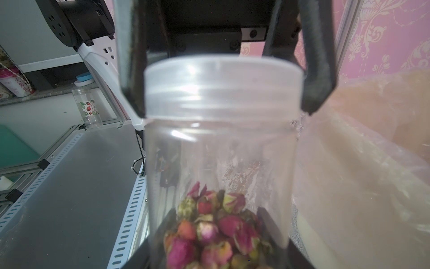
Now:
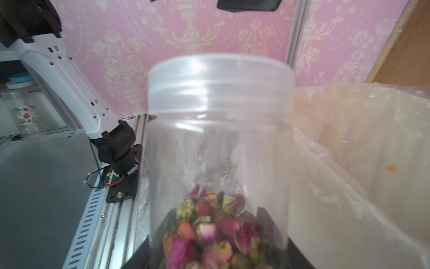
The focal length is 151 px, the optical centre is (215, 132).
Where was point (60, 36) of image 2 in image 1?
[113, 38]
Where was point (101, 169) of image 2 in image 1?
[144, 157]
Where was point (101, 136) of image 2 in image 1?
[143, 128]
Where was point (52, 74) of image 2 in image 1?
[107, 72]
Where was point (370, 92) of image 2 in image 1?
out of view
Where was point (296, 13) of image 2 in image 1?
out of view
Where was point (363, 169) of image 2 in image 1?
out of view
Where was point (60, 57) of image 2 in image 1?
[112, 57]
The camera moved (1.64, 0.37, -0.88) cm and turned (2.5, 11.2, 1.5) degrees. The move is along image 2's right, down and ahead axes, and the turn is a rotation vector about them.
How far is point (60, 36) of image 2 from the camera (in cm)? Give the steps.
Match in image 1: (113, 38)
Lens distortion: small, but non-square pixels can throw off triangulation
Depth by eye ≈ 28.2 cm
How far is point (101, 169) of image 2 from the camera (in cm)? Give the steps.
Match in image 1: (144, 157)
Lens distortion: small
With the camera's turn undone = (144, 157) rotated by (-2.5, -11.2, -1.5) degrees = (104, 170)
Parallax in x = 104 - 101 = 3 px, too small to triangulate
Depth by eye ≈ 45.6 cm
